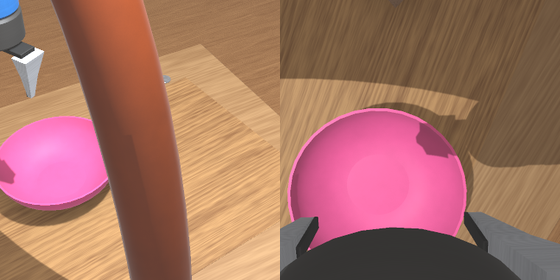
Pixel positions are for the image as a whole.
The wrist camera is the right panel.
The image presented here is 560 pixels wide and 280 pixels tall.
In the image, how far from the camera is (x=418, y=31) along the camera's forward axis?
0.335 metres

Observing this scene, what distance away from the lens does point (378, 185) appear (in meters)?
0.345

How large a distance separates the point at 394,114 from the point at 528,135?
18.5cm

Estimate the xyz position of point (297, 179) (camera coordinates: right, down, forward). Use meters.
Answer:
(-0.137, 0.044, 0.291)

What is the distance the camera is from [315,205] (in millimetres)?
317

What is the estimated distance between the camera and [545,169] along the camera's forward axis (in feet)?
1.250

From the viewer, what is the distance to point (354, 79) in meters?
0.329

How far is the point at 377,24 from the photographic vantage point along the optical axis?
326 millimetres

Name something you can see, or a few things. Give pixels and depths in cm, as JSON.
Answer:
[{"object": "bowl", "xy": [377, 176], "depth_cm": 34.4}]

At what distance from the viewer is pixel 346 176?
338mm

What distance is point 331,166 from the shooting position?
1.071 feet

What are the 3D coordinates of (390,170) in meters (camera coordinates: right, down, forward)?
(-0.039, 0.039, 0.346)
